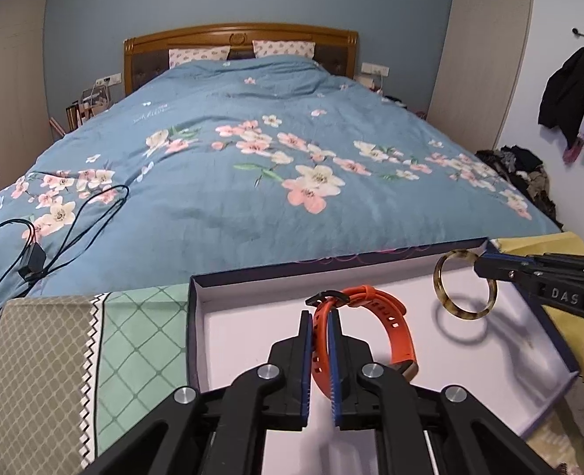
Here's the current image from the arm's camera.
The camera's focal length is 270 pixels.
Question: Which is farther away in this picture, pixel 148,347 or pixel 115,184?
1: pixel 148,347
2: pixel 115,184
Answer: 2

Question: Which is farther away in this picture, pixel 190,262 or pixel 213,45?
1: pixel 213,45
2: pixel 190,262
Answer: 1

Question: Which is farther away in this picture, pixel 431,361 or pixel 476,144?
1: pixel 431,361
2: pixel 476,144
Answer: 2

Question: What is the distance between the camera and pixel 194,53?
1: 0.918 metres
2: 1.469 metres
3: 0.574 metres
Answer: 2

